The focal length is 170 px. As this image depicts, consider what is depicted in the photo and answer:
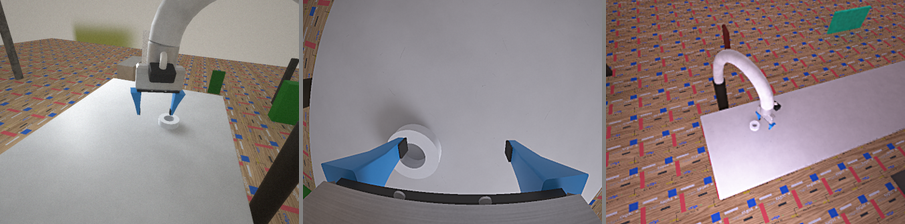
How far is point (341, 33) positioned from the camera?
0.536ft

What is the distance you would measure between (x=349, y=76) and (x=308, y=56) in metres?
1.109

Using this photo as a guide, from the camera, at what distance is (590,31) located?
139 millimetres

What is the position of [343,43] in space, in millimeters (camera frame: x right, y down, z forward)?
(-138, -85, 167)

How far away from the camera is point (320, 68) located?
17.7 cm

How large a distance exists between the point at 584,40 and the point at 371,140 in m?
0.294

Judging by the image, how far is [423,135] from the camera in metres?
0.168

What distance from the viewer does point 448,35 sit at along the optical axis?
15.8cm

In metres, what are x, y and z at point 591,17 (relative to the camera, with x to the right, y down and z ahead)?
(0.168, -0.122, 0.133)

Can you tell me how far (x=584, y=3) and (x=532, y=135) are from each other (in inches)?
7.30

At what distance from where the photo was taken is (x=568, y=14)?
0.452ft

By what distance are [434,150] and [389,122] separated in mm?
65

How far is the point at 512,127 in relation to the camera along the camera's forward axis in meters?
0.178

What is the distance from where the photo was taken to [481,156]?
19.0 centimetres

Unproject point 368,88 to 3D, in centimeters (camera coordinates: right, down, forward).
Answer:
(-9.9, -2.8, 17.9)

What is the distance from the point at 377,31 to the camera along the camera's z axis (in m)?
0.161
